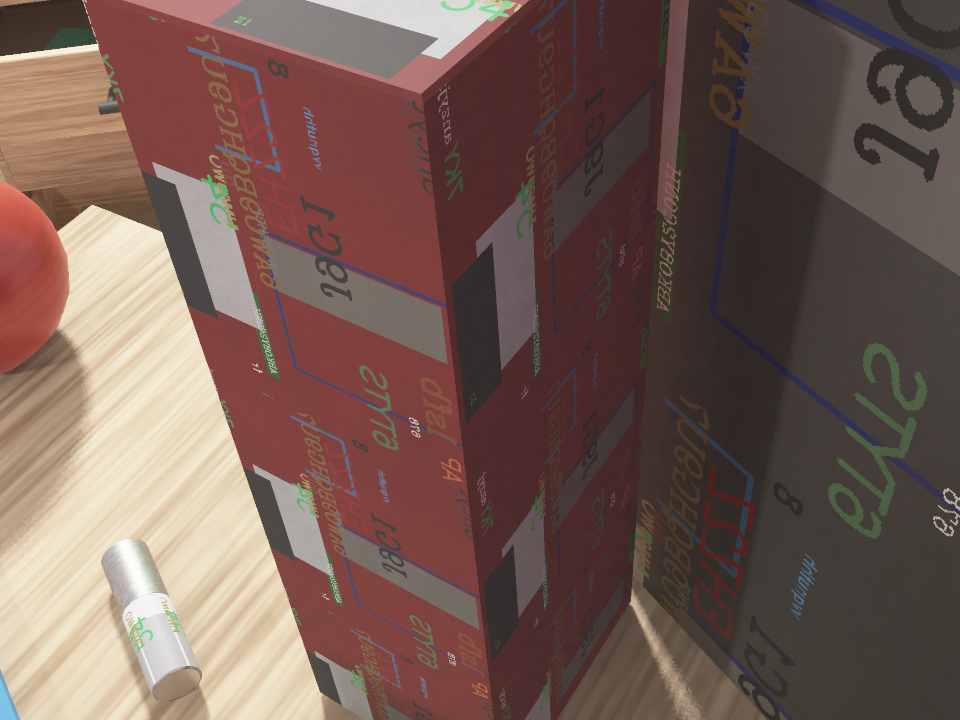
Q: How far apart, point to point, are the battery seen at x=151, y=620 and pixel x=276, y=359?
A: I'd say 14.8 cm.
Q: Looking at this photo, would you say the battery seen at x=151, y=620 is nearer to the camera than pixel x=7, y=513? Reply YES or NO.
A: YES
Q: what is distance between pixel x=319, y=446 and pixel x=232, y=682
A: Around 13.4 cm, point to point.
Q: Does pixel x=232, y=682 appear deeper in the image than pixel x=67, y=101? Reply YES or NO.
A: NO
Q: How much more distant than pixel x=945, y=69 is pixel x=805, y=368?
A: About 5.8 cm.
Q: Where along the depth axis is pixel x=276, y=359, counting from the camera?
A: Its depth is about 19.9 cm.
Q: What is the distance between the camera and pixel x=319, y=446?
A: The camera is 21.2 cm from pixel x=319, y=446.
